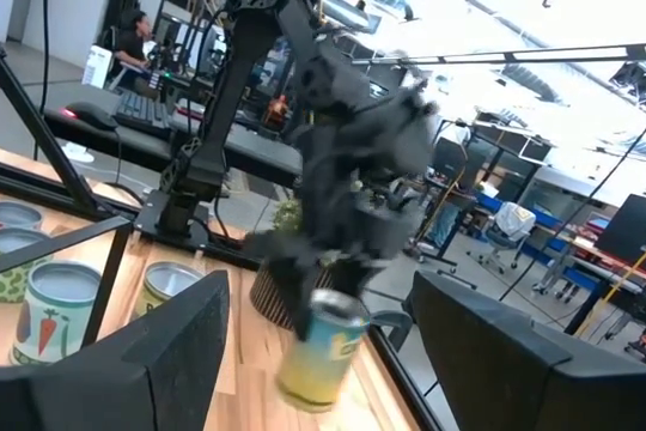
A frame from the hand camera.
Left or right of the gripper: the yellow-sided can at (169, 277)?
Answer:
left
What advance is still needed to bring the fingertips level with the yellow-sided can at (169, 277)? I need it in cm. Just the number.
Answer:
25.2
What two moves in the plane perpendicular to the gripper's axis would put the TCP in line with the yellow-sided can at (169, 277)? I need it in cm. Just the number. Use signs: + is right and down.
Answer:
-13.4, 13.9
